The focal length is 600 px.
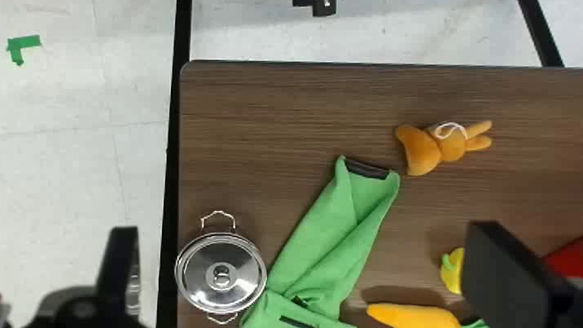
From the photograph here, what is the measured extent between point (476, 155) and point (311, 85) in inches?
7.77

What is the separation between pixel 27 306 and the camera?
5.023 feet

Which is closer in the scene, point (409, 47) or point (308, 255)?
point (308, 255)

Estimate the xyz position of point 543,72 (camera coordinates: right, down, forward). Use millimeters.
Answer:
(254, -94, 662)

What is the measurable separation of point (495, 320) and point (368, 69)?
50.4 centimetres

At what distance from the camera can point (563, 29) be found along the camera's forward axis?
1.371 meters

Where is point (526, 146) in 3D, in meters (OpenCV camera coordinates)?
(0.247, -0.018, 0.684)

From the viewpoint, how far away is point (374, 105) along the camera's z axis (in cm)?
65.0

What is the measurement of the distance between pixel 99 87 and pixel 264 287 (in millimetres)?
838

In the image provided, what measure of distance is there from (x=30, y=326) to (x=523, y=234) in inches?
27.01

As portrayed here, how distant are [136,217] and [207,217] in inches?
33.71

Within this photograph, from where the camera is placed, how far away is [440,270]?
0.727 m

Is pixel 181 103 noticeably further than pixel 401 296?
No

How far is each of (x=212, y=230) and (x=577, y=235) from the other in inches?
16.24

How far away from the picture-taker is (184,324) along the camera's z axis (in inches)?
28.28

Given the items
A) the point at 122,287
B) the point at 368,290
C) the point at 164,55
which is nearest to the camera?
the point at 122,287

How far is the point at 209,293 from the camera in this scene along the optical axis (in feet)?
2.208

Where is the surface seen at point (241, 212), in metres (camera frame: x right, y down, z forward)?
(-0.058, 0.055, 0.674)

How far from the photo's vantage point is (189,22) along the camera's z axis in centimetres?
114.1

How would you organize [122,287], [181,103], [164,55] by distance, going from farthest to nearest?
[164,55], [181,103], [122,287]

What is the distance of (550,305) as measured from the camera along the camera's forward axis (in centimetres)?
13.6

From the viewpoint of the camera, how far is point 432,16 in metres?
1.355

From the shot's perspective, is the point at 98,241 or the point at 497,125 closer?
the point at 497,125
